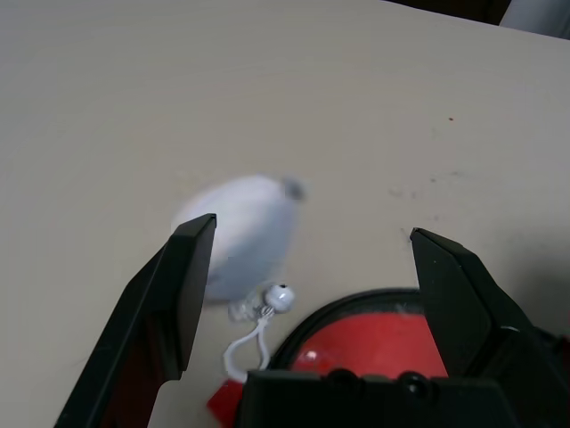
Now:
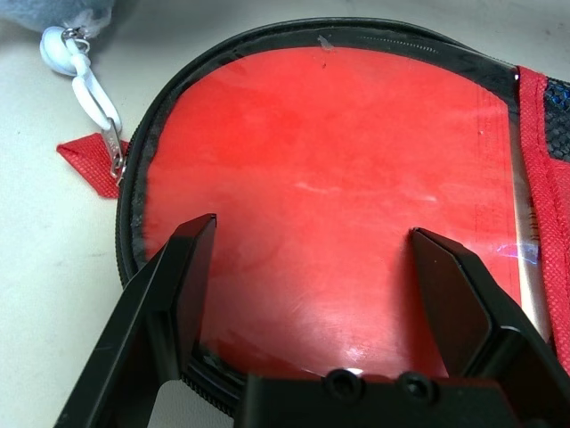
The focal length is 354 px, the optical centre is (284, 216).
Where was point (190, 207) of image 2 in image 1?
out of view
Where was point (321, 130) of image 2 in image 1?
hidden
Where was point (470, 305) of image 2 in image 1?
on the gripper
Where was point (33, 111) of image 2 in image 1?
hidden
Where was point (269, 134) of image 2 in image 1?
hidden
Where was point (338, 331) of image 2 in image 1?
out of view
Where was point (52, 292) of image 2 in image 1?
out of view
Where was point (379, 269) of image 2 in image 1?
out of view
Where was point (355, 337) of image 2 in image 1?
out of view
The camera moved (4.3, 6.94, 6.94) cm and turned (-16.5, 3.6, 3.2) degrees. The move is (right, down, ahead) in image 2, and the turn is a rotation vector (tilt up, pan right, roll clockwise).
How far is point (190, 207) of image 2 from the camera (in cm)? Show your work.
In image 1: out of view, so can't triangulate
Depth: about 13.3 cm
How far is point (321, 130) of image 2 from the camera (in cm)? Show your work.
In image 1: hidden, so can't triangulate
Depth: about 14.7 cm
